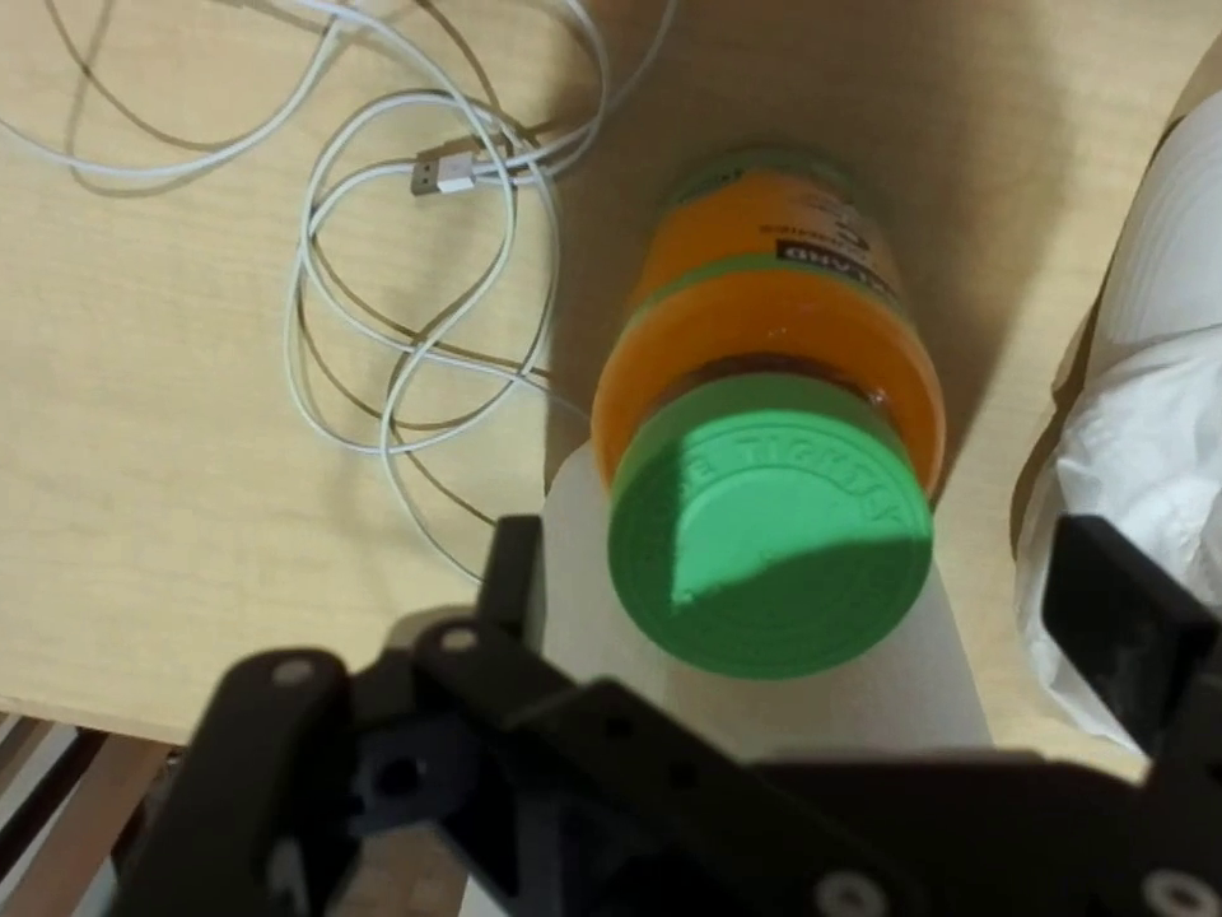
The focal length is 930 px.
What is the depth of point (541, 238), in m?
0.37
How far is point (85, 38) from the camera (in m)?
0.35
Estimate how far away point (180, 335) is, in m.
0.41
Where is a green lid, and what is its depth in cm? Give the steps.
Location: (769, 513)
Opposite edges: (610, 526), (932, 526)
Size in pixels = 932 - 610 = 322 px
Real size: about 6.7 cm
Depth = focal length * real size / size in pixels = 930 * 6.7 / 322 = 19.4 cm
